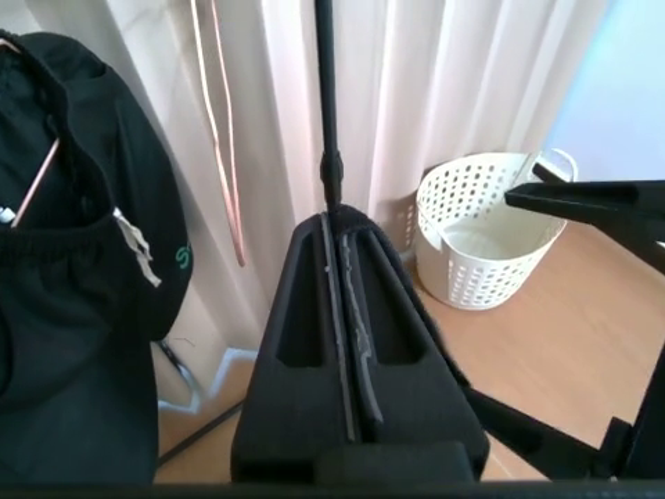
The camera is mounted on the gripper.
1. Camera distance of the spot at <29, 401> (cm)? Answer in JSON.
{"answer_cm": 43.5}
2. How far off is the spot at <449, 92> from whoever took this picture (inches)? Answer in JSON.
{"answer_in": 43.2}
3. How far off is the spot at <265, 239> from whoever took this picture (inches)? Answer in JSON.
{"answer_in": 42.9}
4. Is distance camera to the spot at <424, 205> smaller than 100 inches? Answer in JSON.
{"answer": true}
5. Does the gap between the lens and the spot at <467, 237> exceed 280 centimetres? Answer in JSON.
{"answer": false}
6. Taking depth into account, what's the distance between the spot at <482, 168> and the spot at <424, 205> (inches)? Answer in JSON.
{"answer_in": 8.0}
